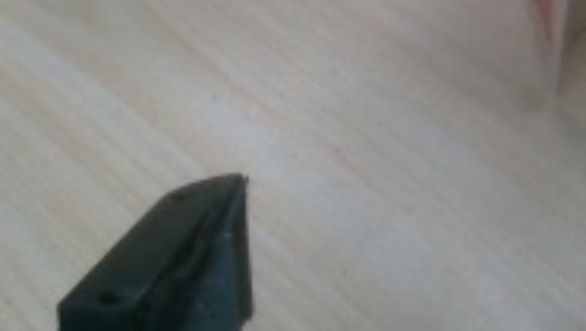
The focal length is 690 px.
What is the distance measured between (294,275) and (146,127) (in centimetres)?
5.2

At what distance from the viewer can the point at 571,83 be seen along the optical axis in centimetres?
15.0

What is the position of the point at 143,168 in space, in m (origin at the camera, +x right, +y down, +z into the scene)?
(-0.032, 0.001, 0.158)

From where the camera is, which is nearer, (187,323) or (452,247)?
(187,323)

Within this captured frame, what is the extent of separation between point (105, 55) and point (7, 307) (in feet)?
0.212

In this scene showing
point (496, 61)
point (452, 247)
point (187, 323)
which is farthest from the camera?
point (496, 61)

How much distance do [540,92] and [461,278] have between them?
49 mm

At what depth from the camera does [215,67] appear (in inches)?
6.69

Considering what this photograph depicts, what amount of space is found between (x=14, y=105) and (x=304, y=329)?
0.299ft

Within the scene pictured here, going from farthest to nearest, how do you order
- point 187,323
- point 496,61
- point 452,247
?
1. point 496,61
2. point 452,247
3. point 187,323

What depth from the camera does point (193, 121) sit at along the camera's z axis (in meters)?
0.163

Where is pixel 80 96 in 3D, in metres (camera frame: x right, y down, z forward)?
(-0.049, -0.016, 0.172)

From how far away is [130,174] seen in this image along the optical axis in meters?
0.158

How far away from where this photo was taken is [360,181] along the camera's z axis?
14.7cm

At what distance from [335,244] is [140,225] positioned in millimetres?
63

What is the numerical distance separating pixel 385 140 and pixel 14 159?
0.084m

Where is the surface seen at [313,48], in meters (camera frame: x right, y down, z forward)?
(0.005, -0.028, 0.168)

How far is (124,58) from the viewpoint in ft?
0.578

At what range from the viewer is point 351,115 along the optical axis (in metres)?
0.156

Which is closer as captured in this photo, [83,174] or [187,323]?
[187,323]

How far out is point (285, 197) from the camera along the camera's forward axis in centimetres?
14.8

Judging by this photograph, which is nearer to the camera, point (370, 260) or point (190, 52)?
point (370, 260)

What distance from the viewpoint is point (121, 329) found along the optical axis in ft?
0.218
